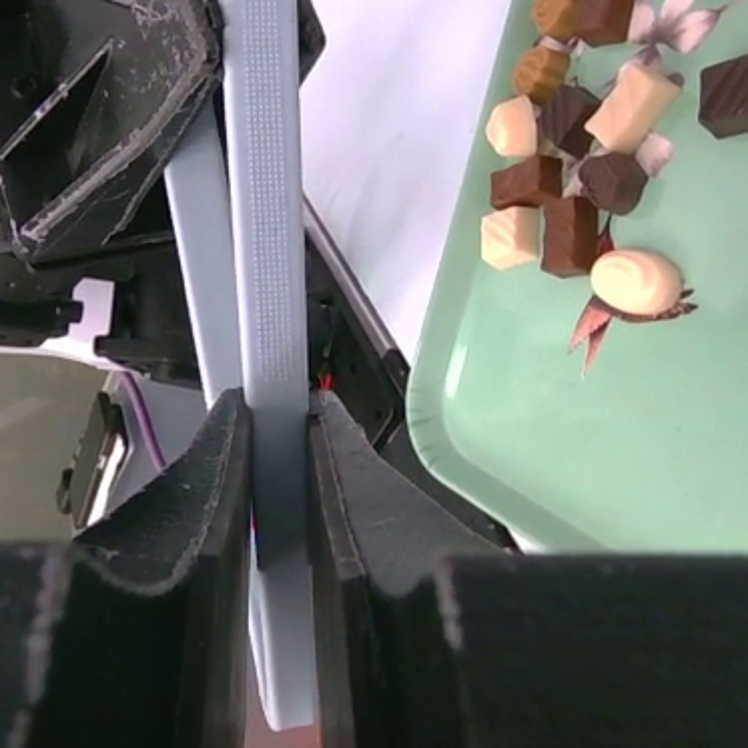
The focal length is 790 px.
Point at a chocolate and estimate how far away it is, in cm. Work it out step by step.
Location: (598, 127)
Endpoints: (611, 92), (655, 124)
Size in pixels = √((655 − 611)² + (124 − 92)²) = 54 px
Real size ≈ 2.3 cm
Distance from the camera = focal length × real size / size in pixels = 790 × 2.3 / 54 = 33.6 cm
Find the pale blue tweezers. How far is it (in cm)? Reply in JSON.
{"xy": [259, 107], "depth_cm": 12.5}
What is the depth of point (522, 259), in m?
0.38
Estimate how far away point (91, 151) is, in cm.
17.2
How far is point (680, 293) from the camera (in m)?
0.31
